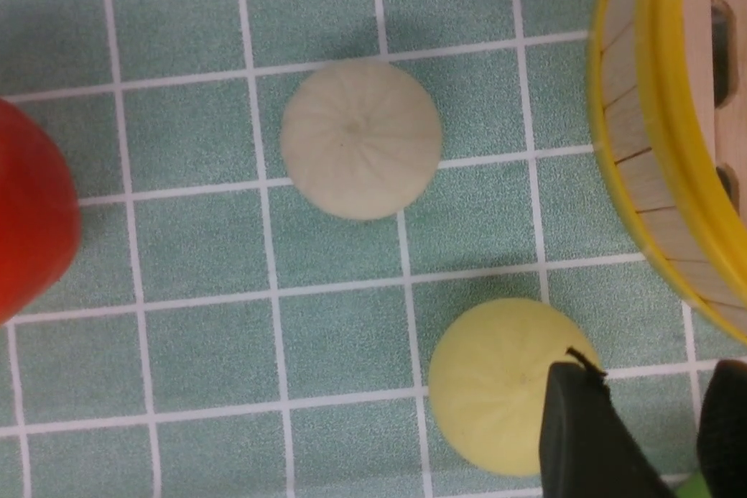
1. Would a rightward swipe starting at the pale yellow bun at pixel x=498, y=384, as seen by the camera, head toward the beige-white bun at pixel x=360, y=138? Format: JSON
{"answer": "no"}
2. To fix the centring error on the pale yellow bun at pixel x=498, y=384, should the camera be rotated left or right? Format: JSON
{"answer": "right"}
